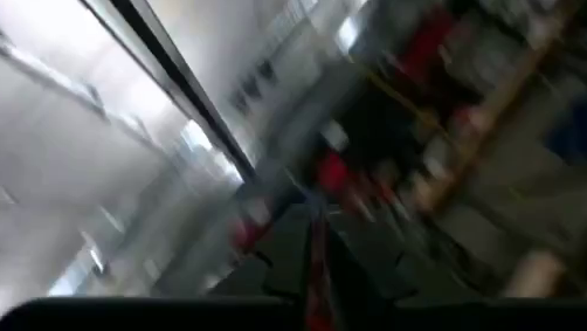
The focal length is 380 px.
[request] Give me the depth of pixel column 543, row 80. [meters] Number only.
[reply] 3.07
[request] please estimate depth for pixel column 326, row 41
[meters] Number only.
[reply] 4.05
[request] Could you estimate how far pixel column 370, row 55 is from the camera in meters? Number only.
[reply] 3.92
[request] Quick one: depth of pixel column 586, row 176 in meters? Number only.
[reply] 2.49
[request] If I'm looking through this camera, how far away is pixel column 4, row 40 in meters? Number only.
[reply] 1.73
[request] As seen in the photo, which lies farther from the camera: pixel column 114, row 287 or pixel column 77, row 163?
[reply] pixel column 114, row 287
[request] Judging from the image, how far is pixel column 370, row 55 from pixel column 543, row 80 in meters? Number only.
[reply] 1.54
